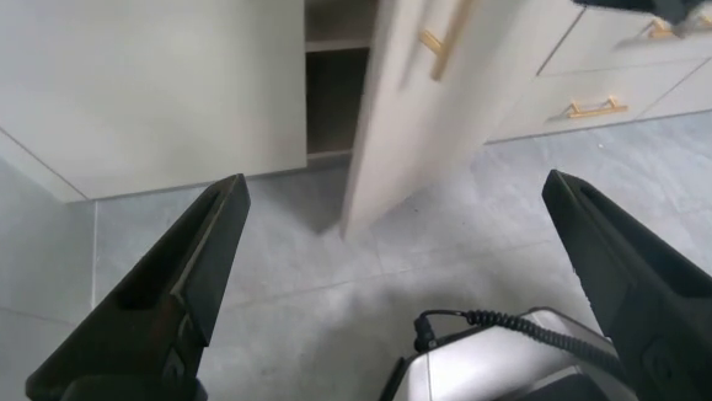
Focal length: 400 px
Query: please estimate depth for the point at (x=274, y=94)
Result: 0.582 m
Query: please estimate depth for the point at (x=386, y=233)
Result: 0.874 m
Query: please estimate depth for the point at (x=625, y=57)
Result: 0.718 m
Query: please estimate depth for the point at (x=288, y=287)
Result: 0.804 m
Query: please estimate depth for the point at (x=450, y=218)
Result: 0.906 m
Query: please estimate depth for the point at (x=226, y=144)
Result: 0.666 m
